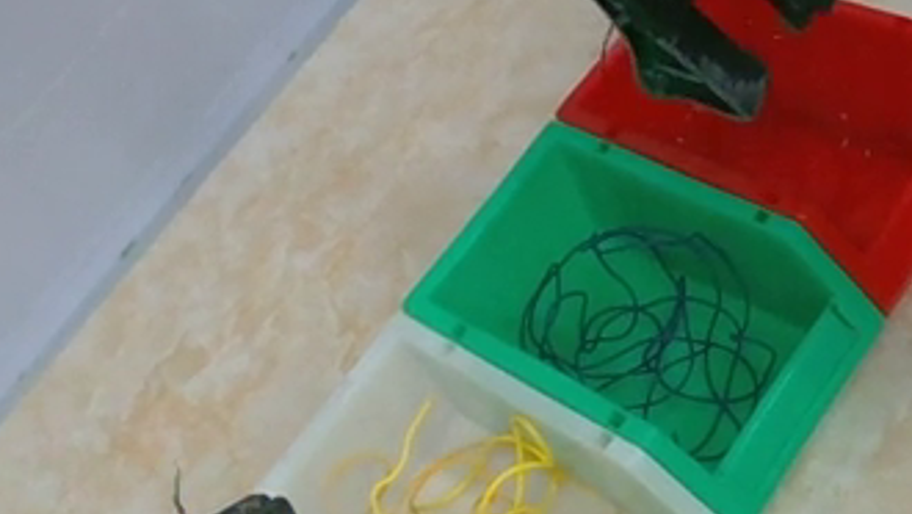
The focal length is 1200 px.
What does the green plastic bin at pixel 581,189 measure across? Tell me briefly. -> Around 119 mm across.
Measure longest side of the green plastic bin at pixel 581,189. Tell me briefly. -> I'd guess 184 mm.
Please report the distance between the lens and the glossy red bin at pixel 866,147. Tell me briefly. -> 622 mm from the camera.
